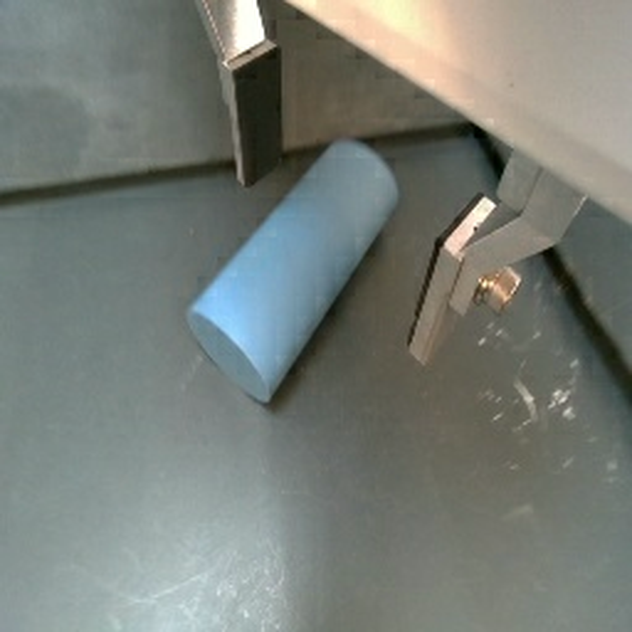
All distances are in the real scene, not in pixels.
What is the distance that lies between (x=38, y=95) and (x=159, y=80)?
5.9 centimetres

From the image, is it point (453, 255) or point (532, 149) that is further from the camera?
point (453, 255)

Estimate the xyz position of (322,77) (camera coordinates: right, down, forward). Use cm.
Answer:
(0.8, -9.9, 21.1)

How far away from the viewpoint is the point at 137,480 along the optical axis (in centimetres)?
14.1

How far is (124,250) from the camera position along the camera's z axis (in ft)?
0.624

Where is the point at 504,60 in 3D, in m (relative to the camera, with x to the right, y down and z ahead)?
(0.032, -0.032, 0.062)

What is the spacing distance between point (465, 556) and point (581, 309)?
108mm

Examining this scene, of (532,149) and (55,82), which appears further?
(55,82)

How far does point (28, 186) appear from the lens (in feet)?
0.649

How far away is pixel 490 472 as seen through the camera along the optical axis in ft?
0.479

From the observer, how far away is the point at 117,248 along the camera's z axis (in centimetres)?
19.1

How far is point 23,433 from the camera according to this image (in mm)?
148

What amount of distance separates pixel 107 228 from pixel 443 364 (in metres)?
0.171

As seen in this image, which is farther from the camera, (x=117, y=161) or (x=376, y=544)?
(x=117, y=161)

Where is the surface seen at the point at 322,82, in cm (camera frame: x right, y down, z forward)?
(0.8, -9.8, 21.2)

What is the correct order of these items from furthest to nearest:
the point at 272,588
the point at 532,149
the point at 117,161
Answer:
the point at 117,161, the point at 272,588, the point at 532,149

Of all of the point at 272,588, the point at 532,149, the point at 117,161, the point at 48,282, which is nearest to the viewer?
the point at 532,149

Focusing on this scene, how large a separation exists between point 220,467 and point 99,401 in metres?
0.055

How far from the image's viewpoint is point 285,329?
0.475ft

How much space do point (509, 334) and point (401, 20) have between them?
0.442 ft

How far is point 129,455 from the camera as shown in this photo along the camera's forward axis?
145 mm

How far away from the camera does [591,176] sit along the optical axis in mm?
60

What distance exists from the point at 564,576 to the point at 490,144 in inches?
6.87
